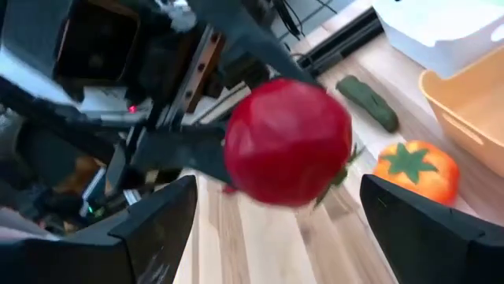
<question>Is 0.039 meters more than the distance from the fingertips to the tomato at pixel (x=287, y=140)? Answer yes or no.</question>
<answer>Yes</answer>
